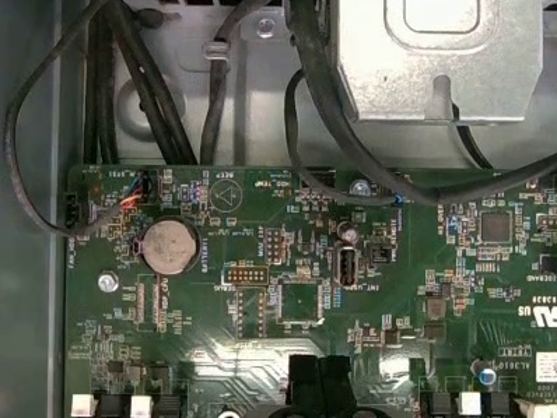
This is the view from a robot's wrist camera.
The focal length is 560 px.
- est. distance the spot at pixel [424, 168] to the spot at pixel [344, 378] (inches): 4
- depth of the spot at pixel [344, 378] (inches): 6
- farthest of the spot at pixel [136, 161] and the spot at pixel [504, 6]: spot at pixel [136, 161]
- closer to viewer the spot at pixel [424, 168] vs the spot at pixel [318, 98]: spot at pixel [318, 98]
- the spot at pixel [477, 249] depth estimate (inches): 8
